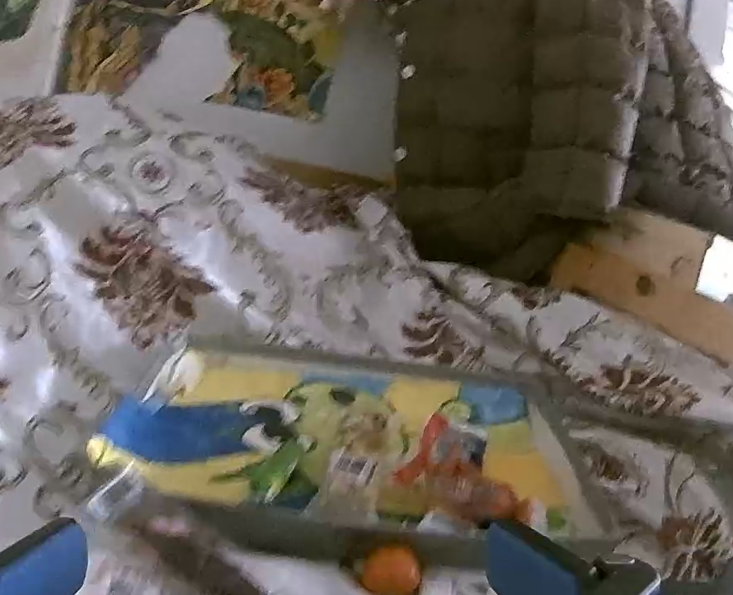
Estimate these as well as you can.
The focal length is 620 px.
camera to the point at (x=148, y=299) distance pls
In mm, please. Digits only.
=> 599
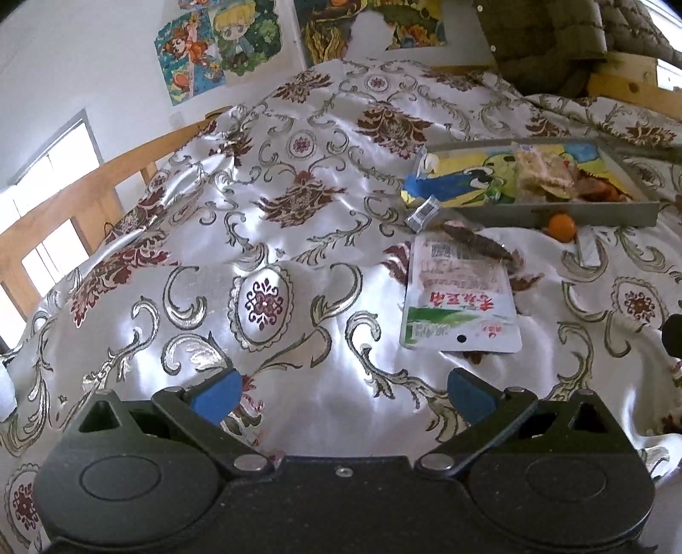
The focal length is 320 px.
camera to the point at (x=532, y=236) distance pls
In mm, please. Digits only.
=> 304
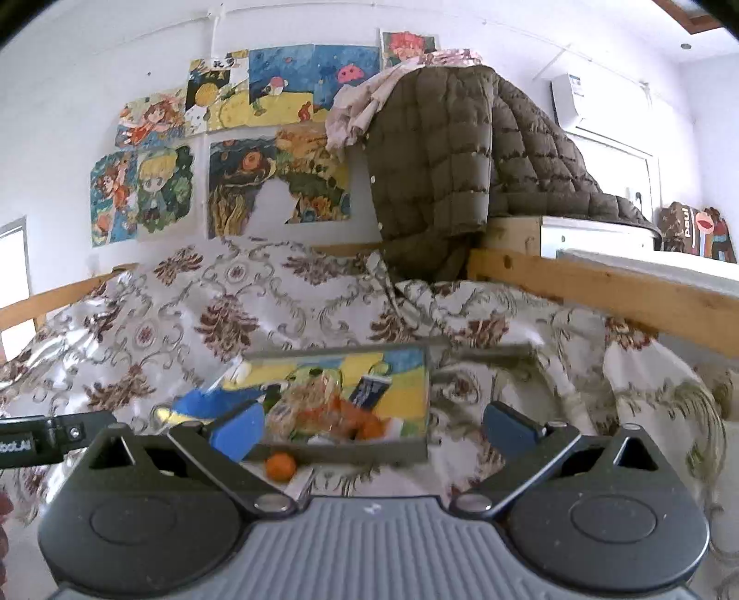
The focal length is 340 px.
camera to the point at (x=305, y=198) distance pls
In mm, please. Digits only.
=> 1159
